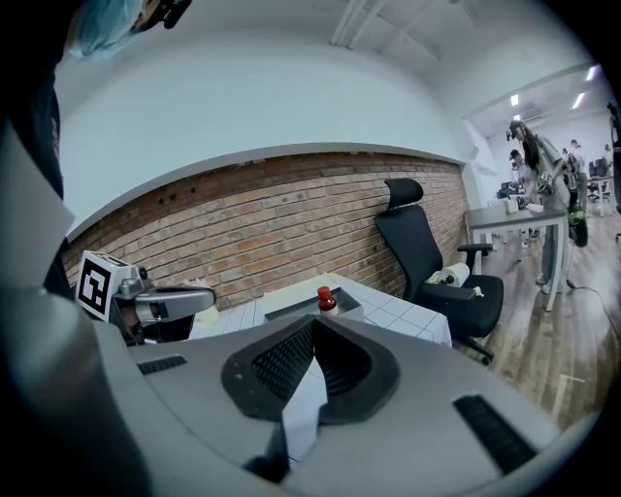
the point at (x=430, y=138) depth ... 102.7cm
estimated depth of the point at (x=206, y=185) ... 62.7cm
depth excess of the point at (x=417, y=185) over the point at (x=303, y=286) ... 31.8cm
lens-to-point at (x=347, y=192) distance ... 86.5cm
